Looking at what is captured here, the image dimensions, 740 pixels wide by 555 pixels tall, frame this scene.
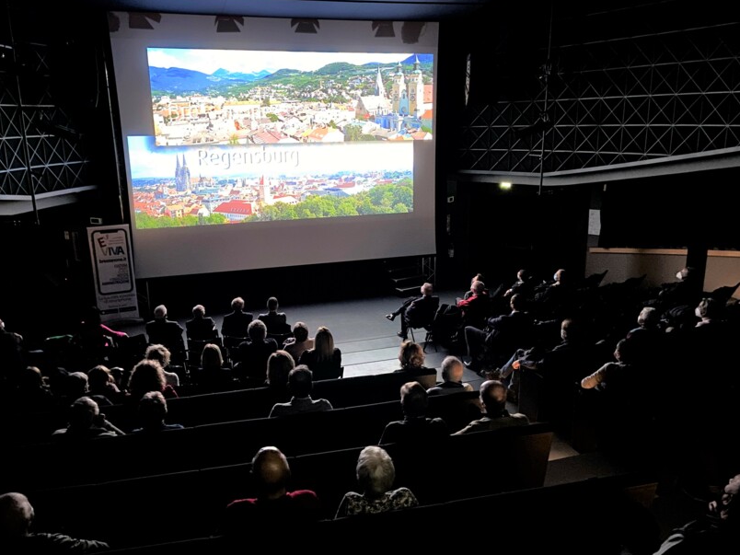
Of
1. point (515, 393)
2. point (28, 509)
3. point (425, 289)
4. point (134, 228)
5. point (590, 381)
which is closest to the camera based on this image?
point (28, 509)

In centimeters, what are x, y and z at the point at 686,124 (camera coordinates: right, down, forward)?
(435, -210, 798)

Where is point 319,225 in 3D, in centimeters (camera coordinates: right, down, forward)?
(-91, -96, 1047)

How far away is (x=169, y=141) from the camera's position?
925cm

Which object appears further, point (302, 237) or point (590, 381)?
point (302, 237)

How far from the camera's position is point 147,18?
28.7ft

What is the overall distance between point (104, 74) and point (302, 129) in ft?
10.4

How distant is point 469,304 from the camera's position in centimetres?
778

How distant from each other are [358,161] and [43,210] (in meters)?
5.26

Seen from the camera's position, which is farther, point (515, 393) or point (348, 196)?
point (348, 196)

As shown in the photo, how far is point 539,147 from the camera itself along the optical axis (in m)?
10.1

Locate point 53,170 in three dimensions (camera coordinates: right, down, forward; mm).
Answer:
(-4671, -1577, 8423)

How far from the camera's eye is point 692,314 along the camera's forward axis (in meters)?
6.69

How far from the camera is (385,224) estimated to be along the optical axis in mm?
10944

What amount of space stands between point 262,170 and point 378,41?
3062 mm

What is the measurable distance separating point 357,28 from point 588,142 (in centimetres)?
434

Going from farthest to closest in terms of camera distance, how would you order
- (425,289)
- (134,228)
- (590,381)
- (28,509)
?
(134,228)
(425,289)
(590,381)
(28,509)

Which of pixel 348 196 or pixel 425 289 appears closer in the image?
pixel 425 289

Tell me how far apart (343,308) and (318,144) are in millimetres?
2958

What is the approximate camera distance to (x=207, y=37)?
29.8ft

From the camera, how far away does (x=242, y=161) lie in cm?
965

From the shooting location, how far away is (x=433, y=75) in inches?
415

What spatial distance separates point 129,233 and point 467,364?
5.72m
